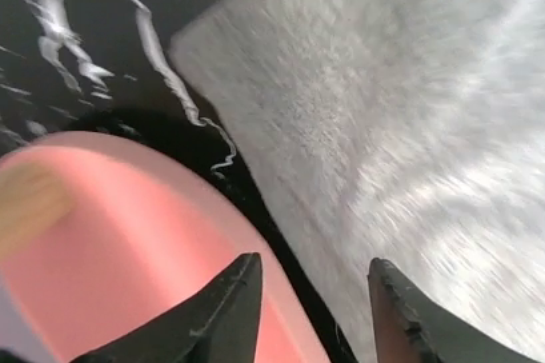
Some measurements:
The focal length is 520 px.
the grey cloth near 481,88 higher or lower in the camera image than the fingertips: Higher
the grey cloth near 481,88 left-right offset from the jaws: Right by 0.05 m
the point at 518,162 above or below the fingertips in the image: Above
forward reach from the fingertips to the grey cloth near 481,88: 0.06 m
